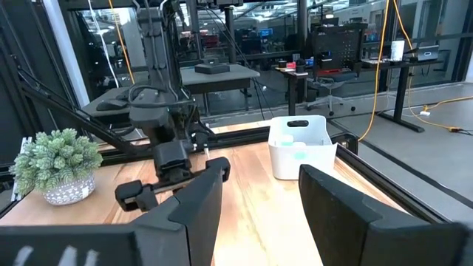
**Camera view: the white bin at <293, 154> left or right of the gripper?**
Right, that's it.

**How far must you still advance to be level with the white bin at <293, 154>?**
Roughly 33.9 cm.

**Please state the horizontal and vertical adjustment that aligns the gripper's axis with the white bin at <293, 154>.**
Move 9.1 cm right and 15.3 cm down.

